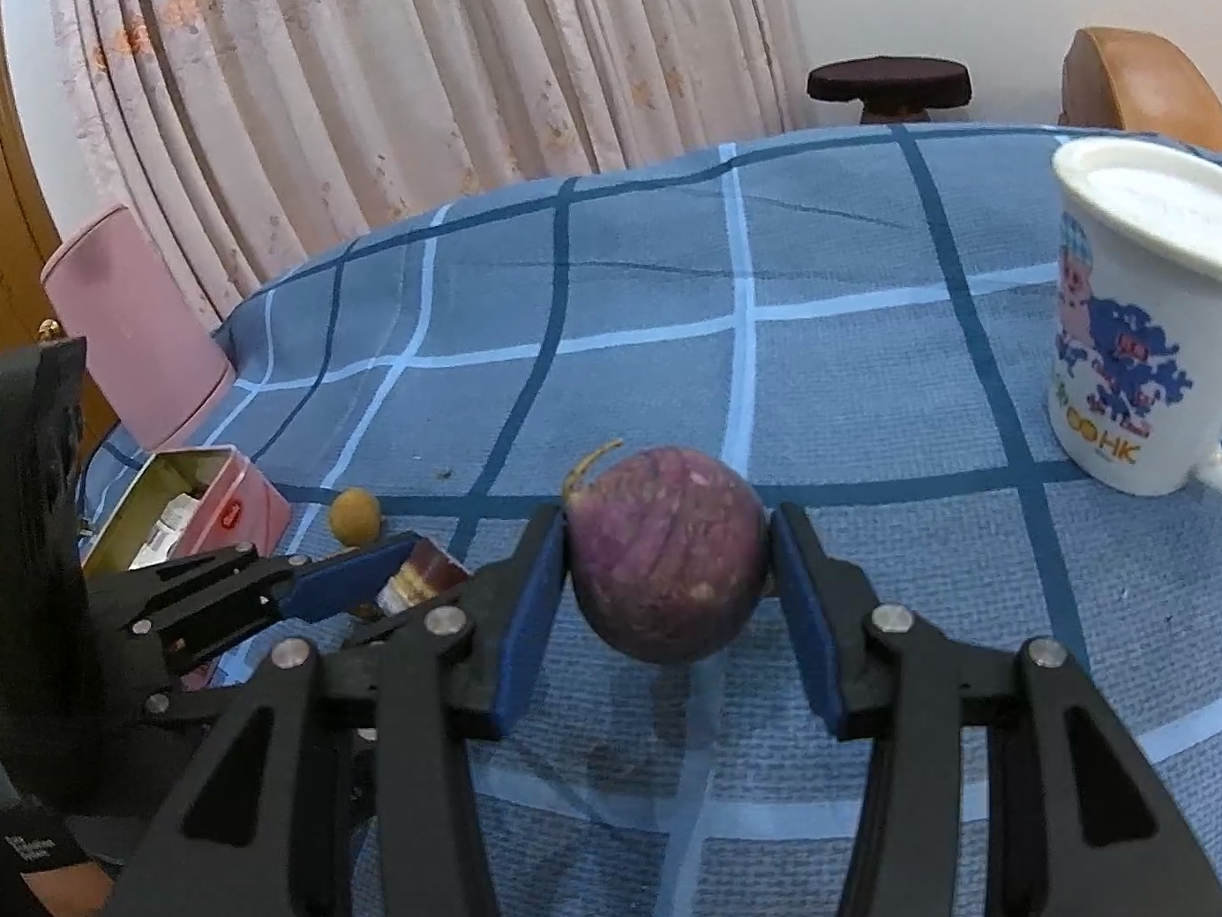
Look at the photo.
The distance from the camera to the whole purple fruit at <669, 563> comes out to 9.8 centimetres.
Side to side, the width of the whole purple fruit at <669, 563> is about 4.1 centimetres.
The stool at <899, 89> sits 151.6 centimetres from the camera.
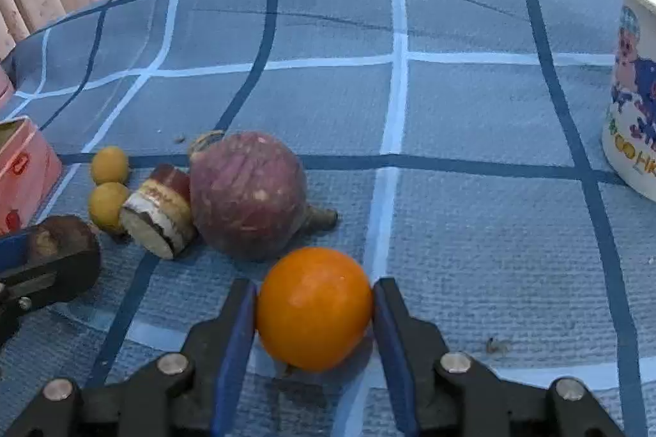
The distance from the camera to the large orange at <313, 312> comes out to 10.4 centimetres.
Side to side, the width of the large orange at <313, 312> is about 3.3 centimetres.
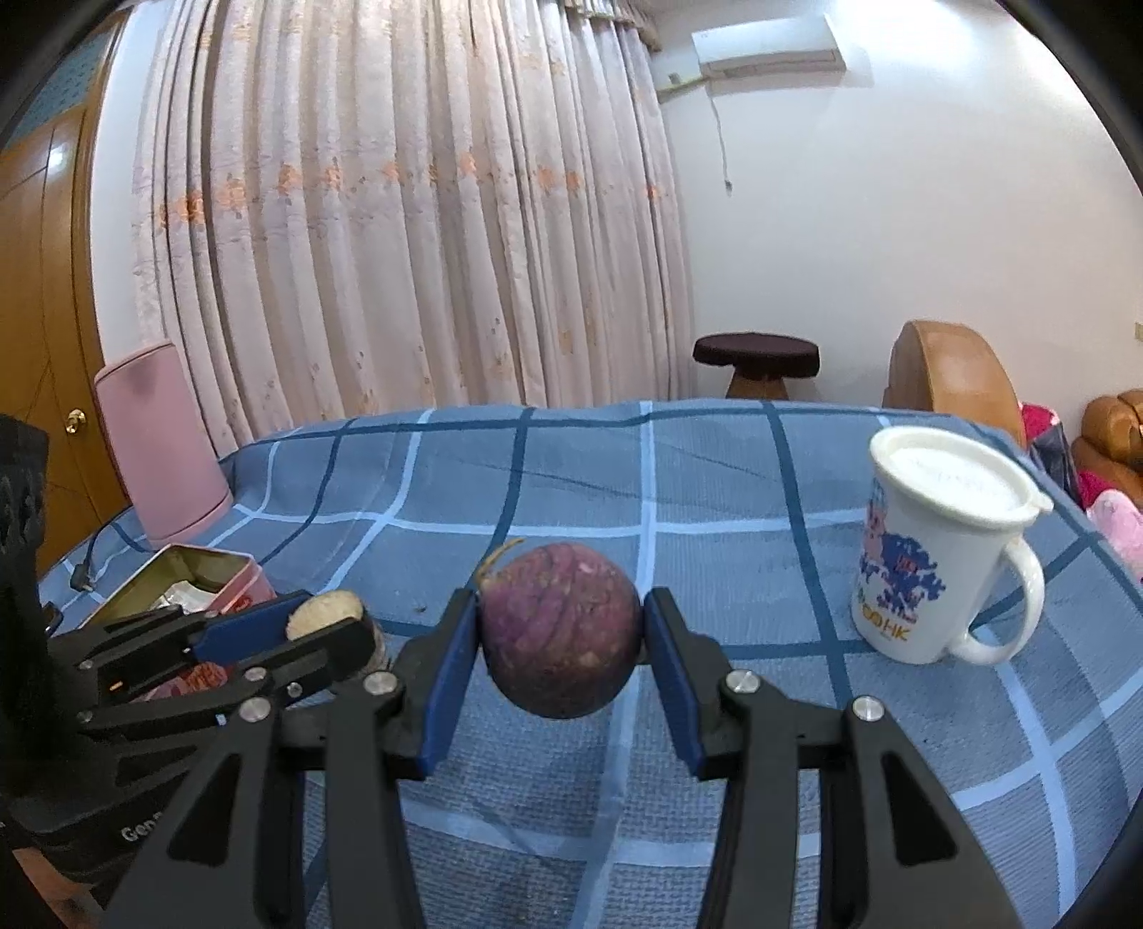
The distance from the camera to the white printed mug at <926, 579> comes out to 13.4 centimetres.
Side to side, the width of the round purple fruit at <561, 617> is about 4.2 centimetres.
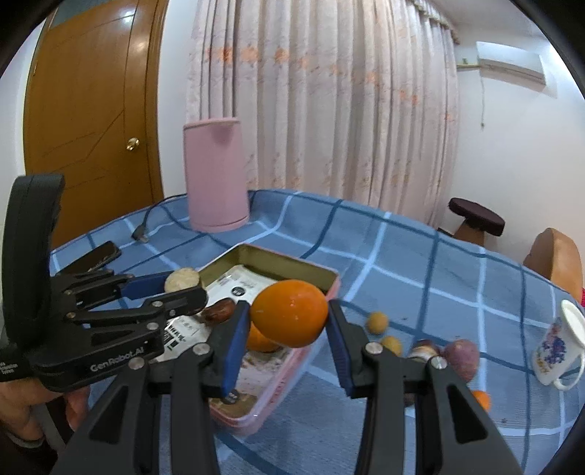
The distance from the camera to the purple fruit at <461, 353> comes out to 14.5 centimetres.
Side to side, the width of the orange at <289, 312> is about 3.5 centimetres.
